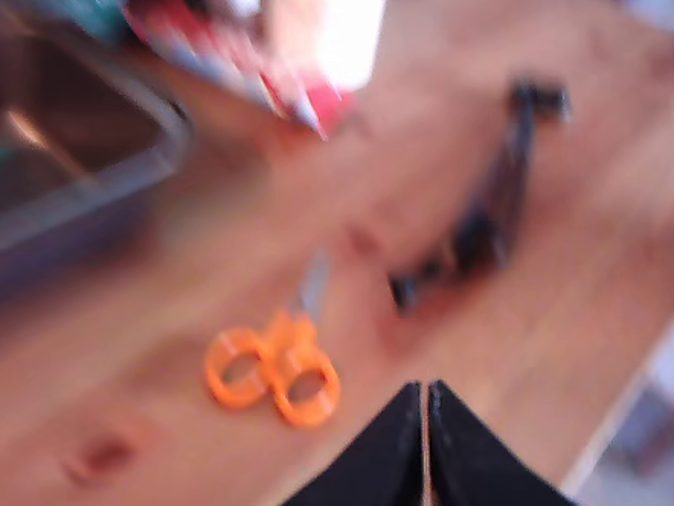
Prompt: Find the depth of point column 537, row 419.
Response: 309 mm

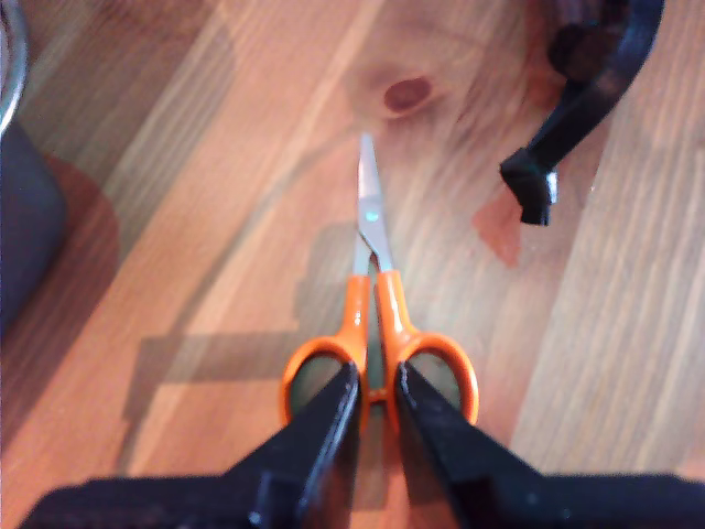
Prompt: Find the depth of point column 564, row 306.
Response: 148 mm

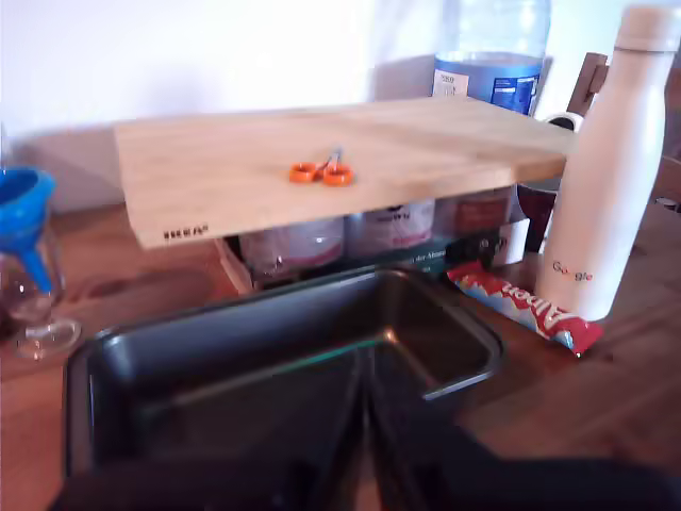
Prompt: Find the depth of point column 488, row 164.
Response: 449 mm

